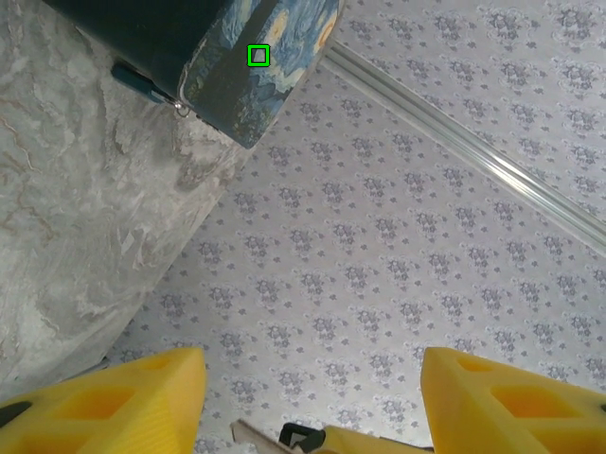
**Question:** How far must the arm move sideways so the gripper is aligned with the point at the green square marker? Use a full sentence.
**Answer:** In the left-right direction, the point at the green square marker is displaced from the claw by 30 mm left.

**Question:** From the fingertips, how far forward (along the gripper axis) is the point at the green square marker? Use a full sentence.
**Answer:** In the gripper's forward direction, the gap from the tips to the point at the green square marker measures 149 mm.

